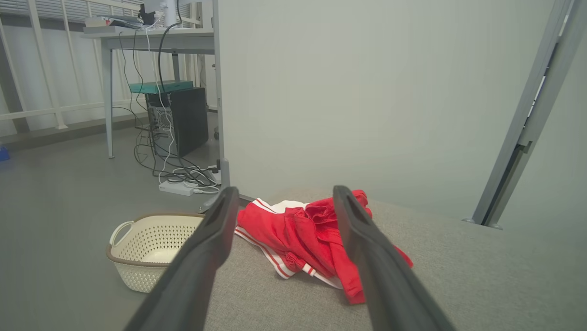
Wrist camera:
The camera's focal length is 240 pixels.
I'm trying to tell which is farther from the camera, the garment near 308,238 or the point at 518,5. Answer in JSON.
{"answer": "point at 518,5"}

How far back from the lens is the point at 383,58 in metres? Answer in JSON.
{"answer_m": 0.706}

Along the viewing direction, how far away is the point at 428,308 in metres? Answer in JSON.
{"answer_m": 0.054}

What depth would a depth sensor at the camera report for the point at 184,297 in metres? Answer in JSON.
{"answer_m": 0.059}

